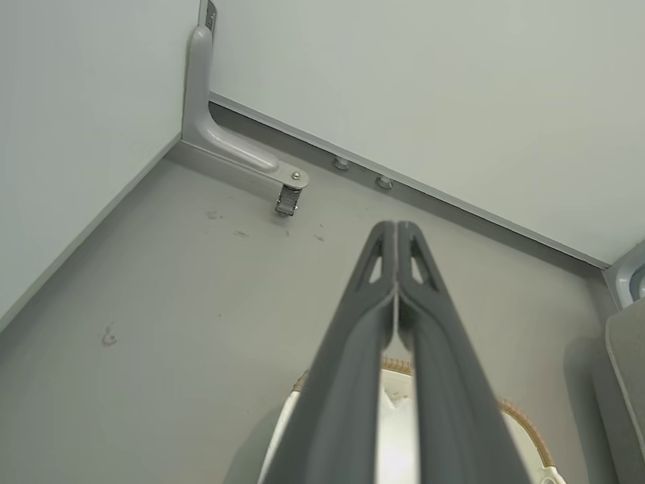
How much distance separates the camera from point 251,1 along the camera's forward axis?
22.67 inches

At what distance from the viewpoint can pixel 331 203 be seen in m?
0.751

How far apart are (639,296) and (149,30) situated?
3.311 feet

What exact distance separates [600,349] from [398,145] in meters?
0.497

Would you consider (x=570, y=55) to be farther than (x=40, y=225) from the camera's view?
Yes

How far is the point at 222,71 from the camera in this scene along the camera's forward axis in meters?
0.675

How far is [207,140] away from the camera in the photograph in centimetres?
61.5

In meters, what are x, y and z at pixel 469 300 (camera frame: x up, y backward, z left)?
(-0.109, -0.703, -0.275)

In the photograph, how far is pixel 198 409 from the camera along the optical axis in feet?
1.575

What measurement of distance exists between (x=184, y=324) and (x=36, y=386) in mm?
155

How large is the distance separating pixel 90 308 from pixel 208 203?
0.227 metres

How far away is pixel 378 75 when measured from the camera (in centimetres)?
61.1

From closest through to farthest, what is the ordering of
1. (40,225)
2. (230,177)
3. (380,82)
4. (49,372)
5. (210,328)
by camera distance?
(40,225) < (49,372) < (210,328) < (380,82) < (230,177)

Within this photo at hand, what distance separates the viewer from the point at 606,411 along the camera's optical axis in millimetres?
560

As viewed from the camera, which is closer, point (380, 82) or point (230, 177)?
point (380, 82)

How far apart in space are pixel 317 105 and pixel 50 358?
0.507 m

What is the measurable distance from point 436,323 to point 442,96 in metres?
0.620

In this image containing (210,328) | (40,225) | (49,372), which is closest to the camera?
(40,225)

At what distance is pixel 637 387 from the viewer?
1.649 ft

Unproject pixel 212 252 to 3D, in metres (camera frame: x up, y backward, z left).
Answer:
(-0.013, -0.611, 0.159)

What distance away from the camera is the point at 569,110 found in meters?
0.570

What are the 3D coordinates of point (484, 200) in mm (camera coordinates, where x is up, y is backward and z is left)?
(83, -739, -326)
